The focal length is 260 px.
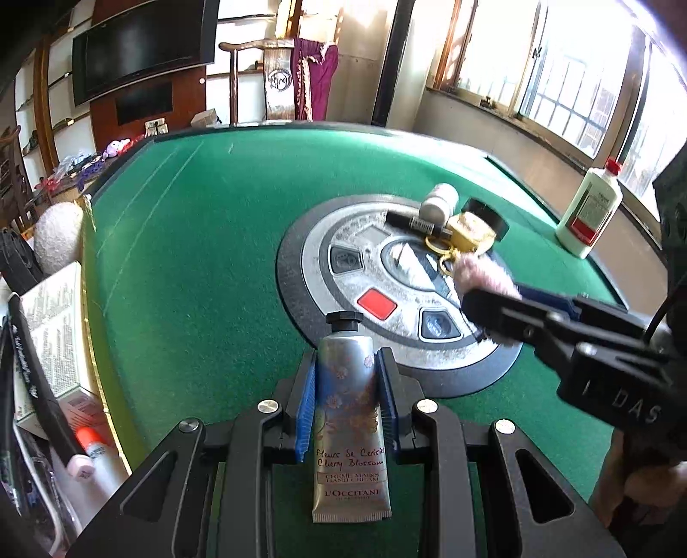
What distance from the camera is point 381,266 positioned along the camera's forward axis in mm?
217

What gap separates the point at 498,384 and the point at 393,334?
0.089 m

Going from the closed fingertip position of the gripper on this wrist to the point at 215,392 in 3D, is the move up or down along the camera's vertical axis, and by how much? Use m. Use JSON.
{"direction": "down", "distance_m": 0.024}

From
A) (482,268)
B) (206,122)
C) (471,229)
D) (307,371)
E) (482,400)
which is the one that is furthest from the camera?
(206,122)

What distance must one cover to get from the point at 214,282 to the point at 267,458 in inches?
5.85

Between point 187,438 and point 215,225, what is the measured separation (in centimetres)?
20.9

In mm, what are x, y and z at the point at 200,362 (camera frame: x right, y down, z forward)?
(-88, 44, 140)

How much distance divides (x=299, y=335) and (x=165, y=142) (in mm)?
508

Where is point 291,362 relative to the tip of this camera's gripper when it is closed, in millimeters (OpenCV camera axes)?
(-31, 9, 22)

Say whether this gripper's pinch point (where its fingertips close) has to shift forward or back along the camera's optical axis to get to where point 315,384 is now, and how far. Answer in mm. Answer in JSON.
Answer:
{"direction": "back", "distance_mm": 21}

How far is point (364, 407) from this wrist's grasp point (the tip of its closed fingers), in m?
0.033

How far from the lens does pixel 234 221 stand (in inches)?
9.07

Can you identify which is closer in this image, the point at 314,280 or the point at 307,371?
the point at 307,371

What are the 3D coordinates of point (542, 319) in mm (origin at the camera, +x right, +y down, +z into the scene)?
(86, 13, 91)

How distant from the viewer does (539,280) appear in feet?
0.820

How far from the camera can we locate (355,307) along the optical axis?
185mm

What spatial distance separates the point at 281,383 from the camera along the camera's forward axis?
0.320 ft

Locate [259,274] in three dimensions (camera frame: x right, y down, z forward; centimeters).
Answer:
(-6.4, -1.2, 19.3)

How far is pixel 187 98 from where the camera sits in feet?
4.217

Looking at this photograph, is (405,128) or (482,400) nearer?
(482,400)

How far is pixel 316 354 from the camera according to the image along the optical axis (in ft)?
0.389

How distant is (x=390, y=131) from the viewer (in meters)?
0.508

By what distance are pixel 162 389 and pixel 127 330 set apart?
0.058 metres

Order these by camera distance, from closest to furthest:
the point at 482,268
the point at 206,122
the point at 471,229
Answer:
the point at 482,268, the point at 471,229, the point at 206,122

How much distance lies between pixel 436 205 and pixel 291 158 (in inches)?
8.77

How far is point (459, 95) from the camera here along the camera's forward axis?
133.2cm

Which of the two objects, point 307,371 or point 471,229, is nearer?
point 307,371
